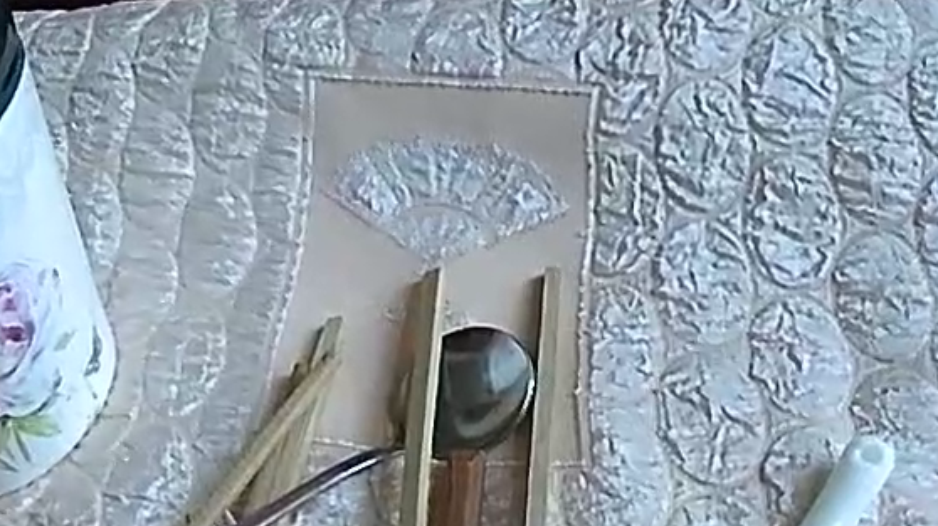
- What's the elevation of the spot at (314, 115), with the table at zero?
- It's 3.0 centimeters up.
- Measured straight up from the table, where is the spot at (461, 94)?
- Its height is 3.4 centimeters.
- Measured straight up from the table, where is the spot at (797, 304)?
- Its height is 0.0 centimeters.
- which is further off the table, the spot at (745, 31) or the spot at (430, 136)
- The spot at (745, 31) is higher.
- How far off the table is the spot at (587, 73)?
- Its height is 3.9 centimeters.
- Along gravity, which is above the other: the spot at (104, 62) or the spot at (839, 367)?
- It's the spot at (104, 62).
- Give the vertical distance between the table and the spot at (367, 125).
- It's 2.7 centimeters up.
